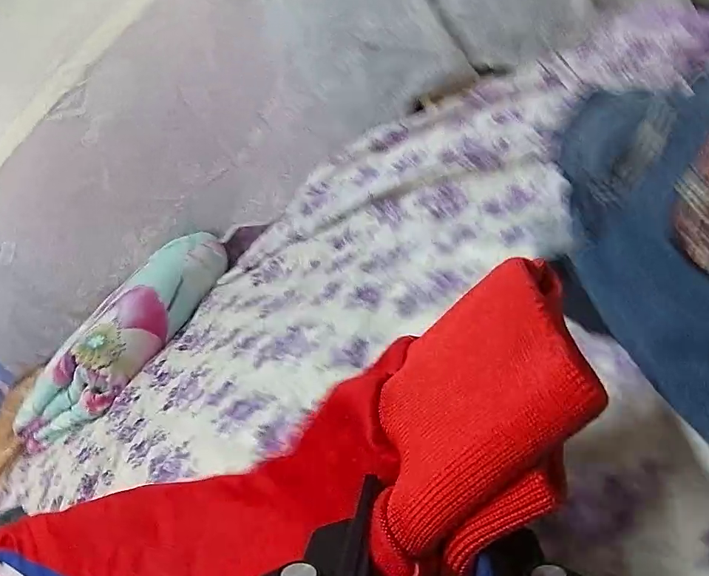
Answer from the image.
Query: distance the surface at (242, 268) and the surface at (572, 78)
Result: 64.7 centimeters.
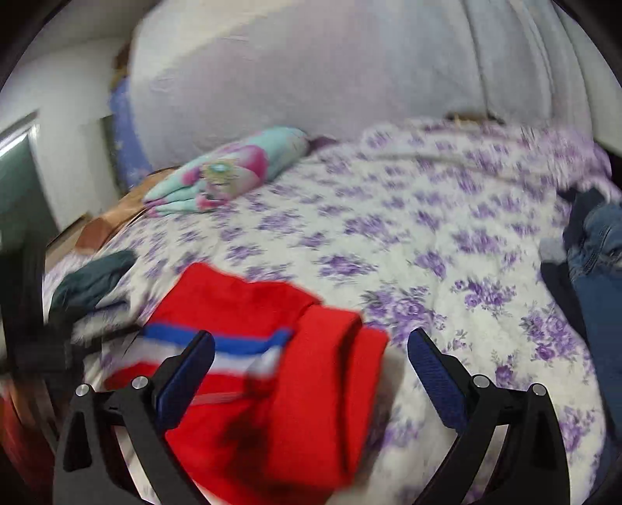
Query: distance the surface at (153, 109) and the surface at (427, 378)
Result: 132.3 centimeters.
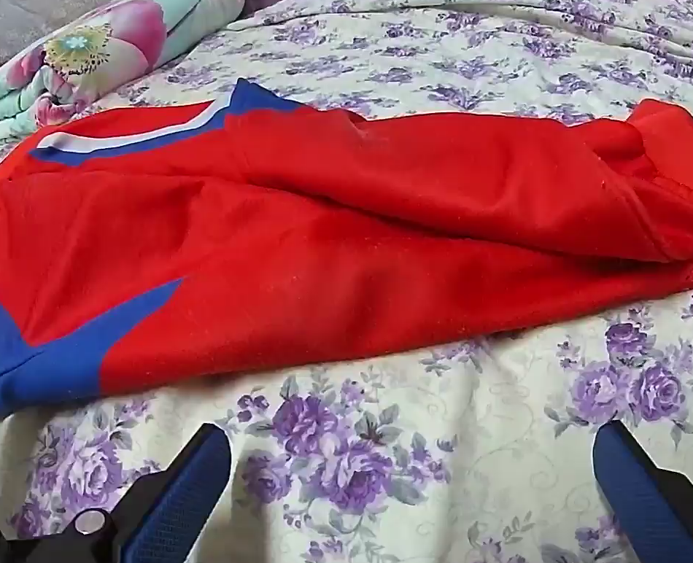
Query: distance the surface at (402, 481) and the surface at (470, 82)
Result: 32.5 centimeters.
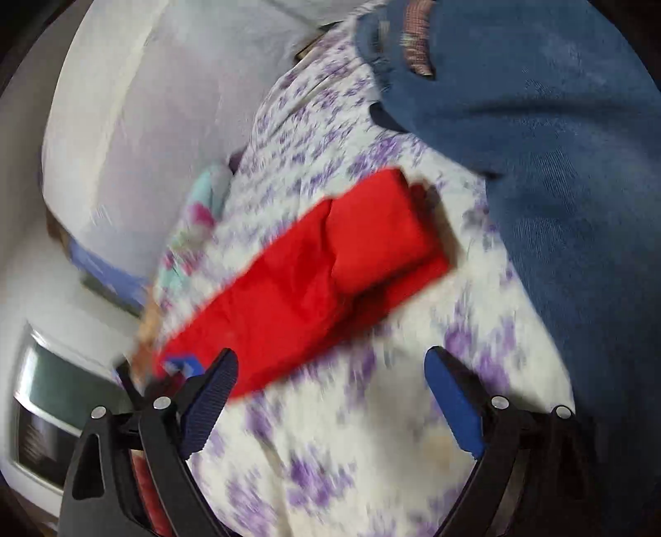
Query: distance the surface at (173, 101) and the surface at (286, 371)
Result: 94.9 centimeters.
